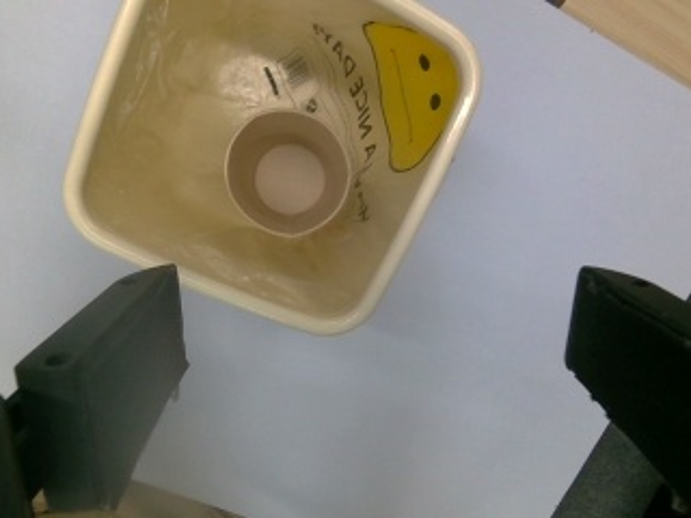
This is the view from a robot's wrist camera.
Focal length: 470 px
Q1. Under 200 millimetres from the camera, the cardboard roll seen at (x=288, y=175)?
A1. Nope

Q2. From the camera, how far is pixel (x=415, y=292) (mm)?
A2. Approx. 392 millimetres

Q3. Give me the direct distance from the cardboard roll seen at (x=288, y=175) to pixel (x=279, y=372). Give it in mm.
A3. Approx. 165 millimetres

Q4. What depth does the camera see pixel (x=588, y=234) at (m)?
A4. Approx. 0.397 metres

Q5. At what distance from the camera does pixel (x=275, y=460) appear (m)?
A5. Approx. 0.415 metres

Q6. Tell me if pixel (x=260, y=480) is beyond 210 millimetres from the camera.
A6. Yep

